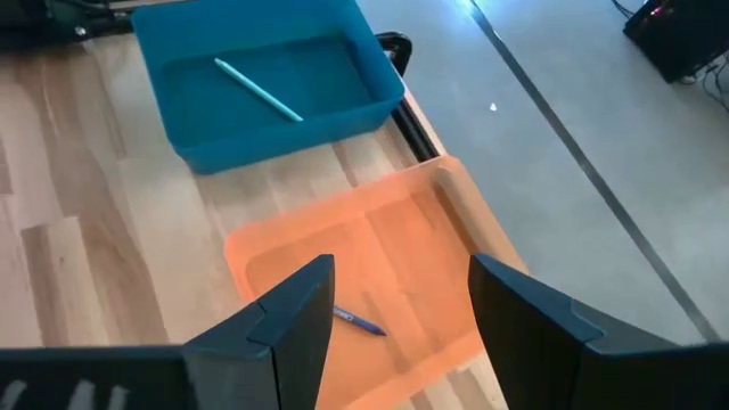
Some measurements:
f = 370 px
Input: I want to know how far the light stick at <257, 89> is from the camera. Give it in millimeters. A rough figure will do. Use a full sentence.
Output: The scene depth at the light stick at <257, 89> is 450 millimetres.
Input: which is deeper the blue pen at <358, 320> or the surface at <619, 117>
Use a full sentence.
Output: Comparing the surface at <619, 117> and the blue pen at <358, 320>, the more distant object is the surface at <619, 117>.
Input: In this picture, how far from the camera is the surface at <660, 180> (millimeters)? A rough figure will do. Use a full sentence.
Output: From the viewpoint of this photo, the surface at <660, 180> is 1866 millimetres away.
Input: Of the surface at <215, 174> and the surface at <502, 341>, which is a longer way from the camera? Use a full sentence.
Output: Of the surface at <215, 174> and the surface at <502, 341>, the more remote from the camera is the surface at <215, 174>.
